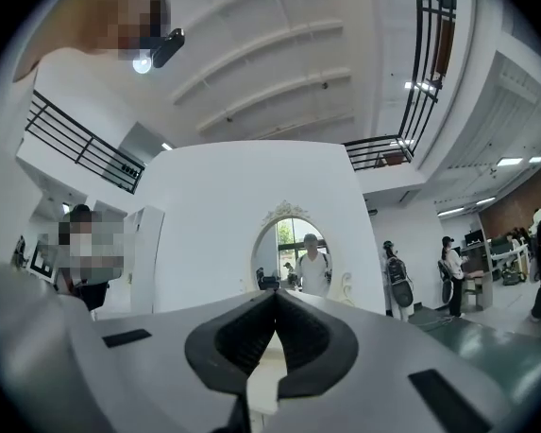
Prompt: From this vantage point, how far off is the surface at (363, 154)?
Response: roughly 2555 mm

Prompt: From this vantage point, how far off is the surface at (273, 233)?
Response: roughly 884 mm

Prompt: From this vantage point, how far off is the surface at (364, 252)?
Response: roughly 623 mm

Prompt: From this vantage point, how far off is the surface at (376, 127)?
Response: roughly 3292 mm

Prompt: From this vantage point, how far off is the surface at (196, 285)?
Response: roughly 958 mm

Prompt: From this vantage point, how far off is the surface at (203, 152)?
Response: roughly 1626 mm

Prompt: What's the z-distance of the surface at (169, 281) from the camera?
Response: roughly 1107 mm

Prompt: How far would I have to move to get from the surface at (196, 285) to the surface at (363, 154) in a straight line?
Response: roughly 3503 mm

